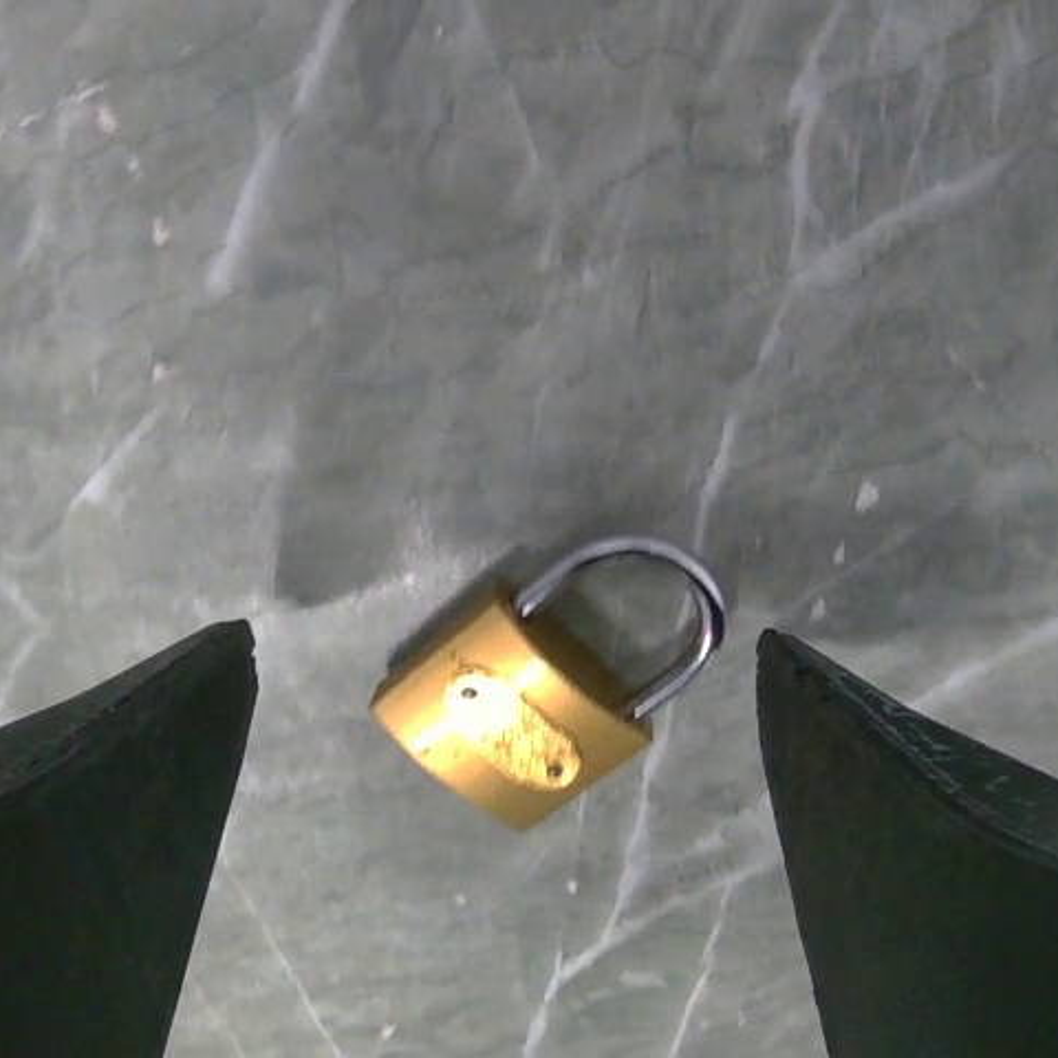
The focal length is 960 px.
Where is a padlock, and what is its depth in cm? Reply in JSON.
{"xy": [501, 704], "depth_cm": 15.2}
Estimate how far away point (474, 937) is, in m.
0.195
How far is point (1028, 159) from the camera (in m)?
0.123
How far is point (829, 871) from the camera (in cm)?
11.0
